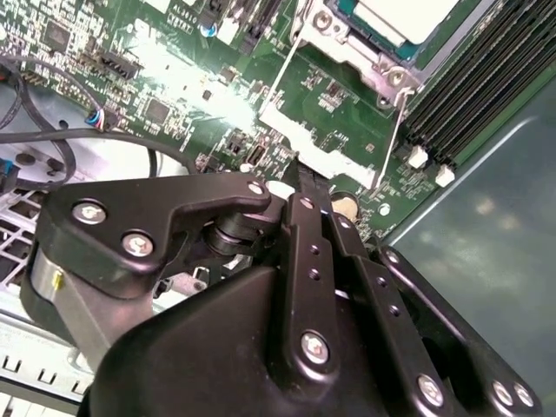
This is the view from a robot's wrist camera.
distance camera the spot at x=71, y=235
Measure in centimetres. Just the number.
6.5
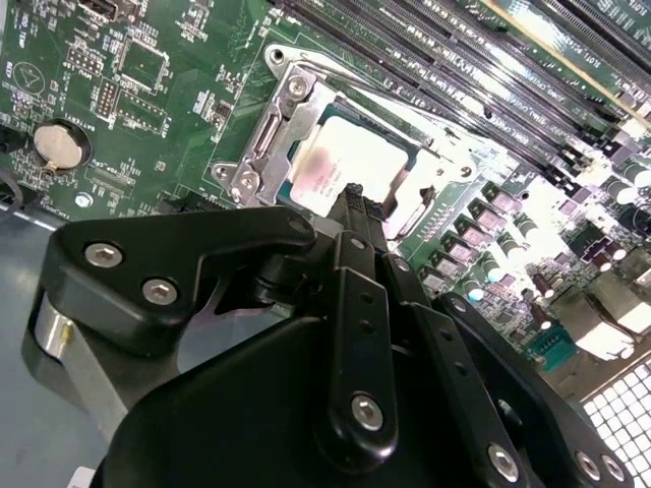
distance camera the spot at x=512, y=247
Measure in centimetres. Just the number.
19.2
